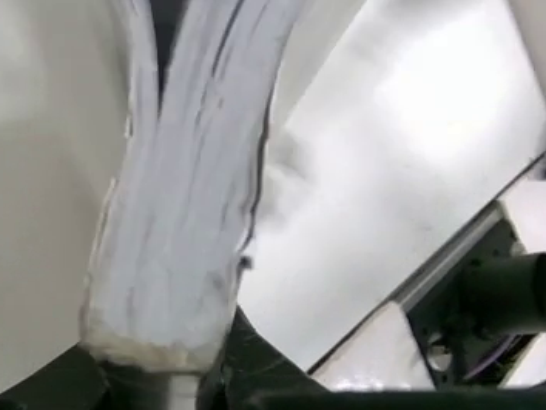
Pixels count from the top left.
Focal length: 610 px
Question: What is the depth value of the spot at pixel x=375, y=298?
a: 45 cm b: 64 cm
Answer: a

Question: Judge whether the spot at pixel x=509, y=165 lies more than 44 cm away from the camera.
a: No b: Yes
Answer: b

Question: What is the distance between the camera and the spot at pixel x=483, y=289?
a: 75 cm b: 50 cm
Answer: b

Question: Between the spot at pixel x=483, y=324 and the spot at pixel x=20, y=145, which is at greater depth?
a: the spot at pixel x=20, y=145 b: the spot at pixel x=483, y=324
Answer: b

